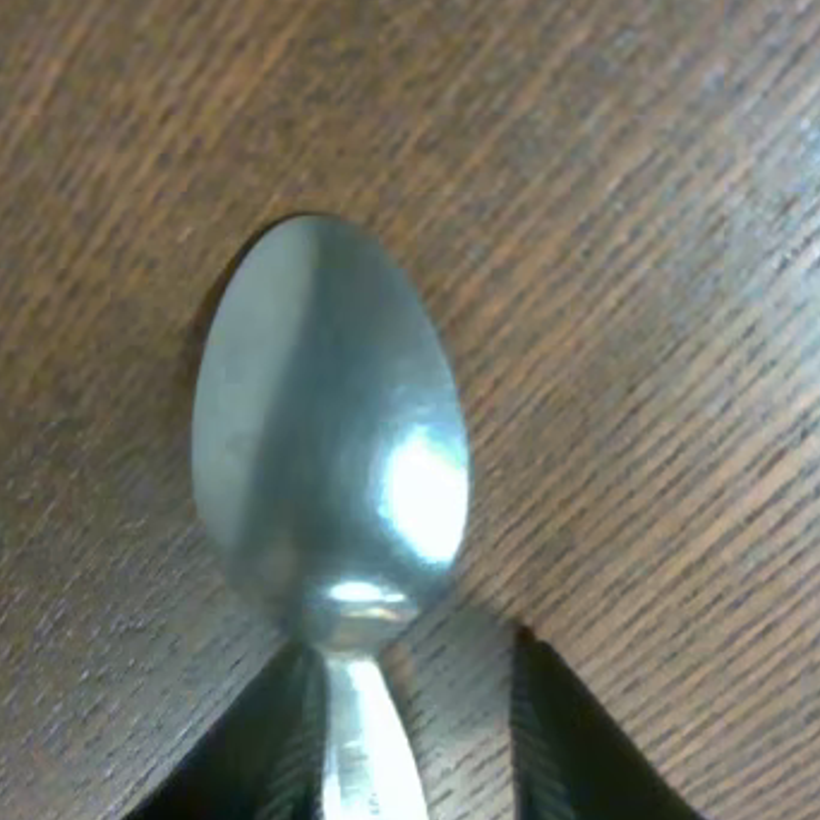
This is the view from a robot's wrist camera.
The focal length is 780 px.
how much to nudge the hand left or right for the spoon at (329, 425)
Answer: left: 0.008 m
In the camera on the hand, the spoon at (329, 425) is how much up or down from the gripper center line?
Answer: up: 0.034 m
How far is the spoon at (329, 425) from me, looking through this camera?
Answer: 0.080 m
